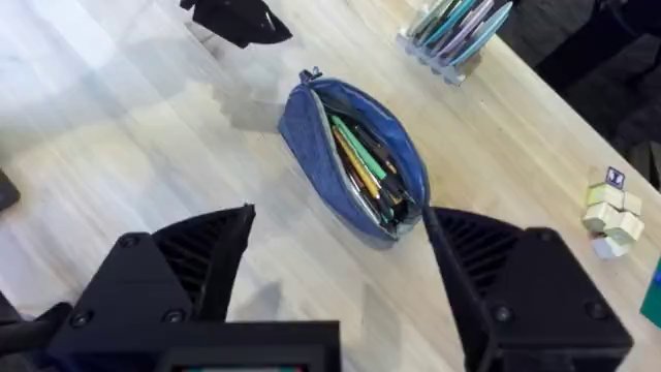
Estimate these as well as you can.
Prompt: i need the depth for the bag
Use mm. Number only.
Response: 470

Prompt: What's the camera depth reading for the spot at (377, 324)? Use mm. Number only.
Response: 475

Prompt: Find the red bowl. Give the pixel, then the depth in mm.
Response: not in the image

